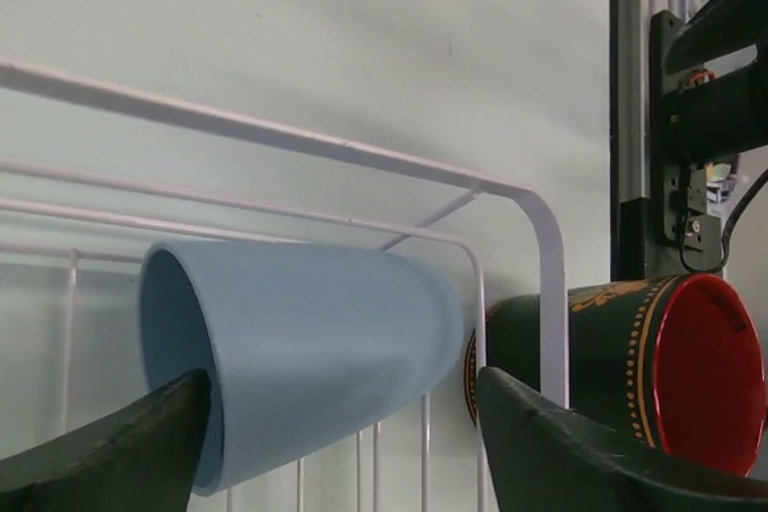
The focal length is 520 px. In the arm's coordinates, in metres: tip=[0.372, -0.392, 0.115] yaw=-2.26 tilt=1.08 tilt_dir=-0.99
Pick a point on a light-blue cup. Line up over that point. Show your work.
Light-blue cup: pixel (315, 340)
Going straight down, the gripper lands at: (331, 382)
Offset right in the picture ≈ -0.006 m
Offset up in the picture ≈ 0.012 m
Picture right, in the arm's axes = (cos(yaw), sin(yaw)) = (cos(-2.26), sin(-2.26)) = (-0.636, -0.772)
Picture up, in the arm's axes = (-sin(yaw), cos(yaw)) = (0.772, -0.636)
Move = offset right · picture right + offset up · picture up = -0.006 · (-0.636, -0.772) + 0.012 · (0.772, -0.636) = (0.013, -0.003) m
Goal = tip + move = (0.372, -0.392) + (0.013, -0.003) = (0.385, -0.395) m
Length of the move = √(0.013² + (-0.003)²) = 0.013 m
Already lined up (within 0.02 m)? 0.013 < 0.02, so yes
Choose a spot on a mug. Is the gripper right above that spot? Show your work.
Mug: pixel (640, 369)
Going straight down, the gripper lands at: (331, 382)
Offset right in the picture ≈ 0.143 m
Offset up in the picture ≈ 0.005 m
Picture right, in the arm's axes = (cos(yaw), sin(yaw)) = (cos(-2.26), sin(-2.26)) = (-0.636, -0.772)
Picture up, in the arm's axes = (-sin(yaw), cos(yaw)) = (0.772, -0.636)
Move = offset right · picture right + offset up · picture up = 0.143 · (-0.636, -0.772) + 0.005 · (0.772, -0.636) = (-0.087, -0.114) m
Goal = tip + move = (0.372, -0.392) + (-0.087, -0.114) = (0.285, -0.506) m
Length of the move = √((-0.087)² + (-0.114)²) = 0.143 m
Lined up (within 0.02 m)? 0.143 ≥ 0.02, so no
